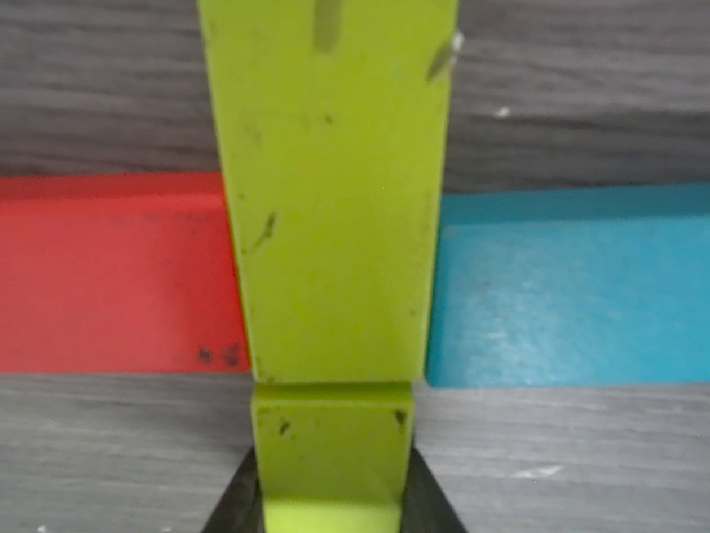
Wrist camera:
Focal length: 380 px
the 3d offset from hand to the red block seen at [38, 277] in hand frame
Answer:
Left 2 inches, up 2 inches and back 0 inches.
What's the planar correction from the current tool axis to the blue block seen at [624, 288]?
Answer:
Right 2 inches and up 2 inches.
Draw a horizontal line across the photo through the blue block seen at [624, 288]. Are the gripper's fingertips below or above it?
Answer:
Below.
